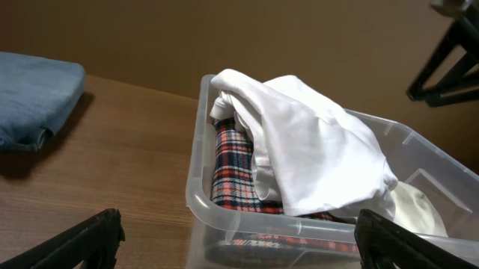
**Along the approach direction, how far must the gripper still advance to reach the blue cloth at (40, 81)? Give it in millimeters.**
About 310 millimeters, forward only.

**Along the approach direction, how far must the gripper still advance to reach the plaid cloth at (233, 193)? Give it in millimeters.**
About 84 millimeters, forward only.

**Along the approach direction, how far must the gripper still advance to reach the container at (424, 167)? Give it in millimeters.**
About 252 millimeters, forward only.

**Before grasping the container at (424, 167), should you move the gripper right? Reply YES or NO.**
YES

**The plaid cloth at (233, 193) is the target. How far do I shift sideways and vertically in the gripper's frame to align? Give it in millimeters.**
You'd move 5 millimeters to the left and 56 millimeters down.

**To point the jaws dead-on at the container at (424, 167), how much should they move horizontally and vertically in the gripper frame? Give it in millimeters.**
To center the container at (424, 167) on the tool axis, the gripper moves 295 millimeters to the right and 143 millimeters down.

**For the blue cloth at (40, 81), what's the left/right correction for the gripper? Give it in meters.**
0.317 meters to the left, approximately.

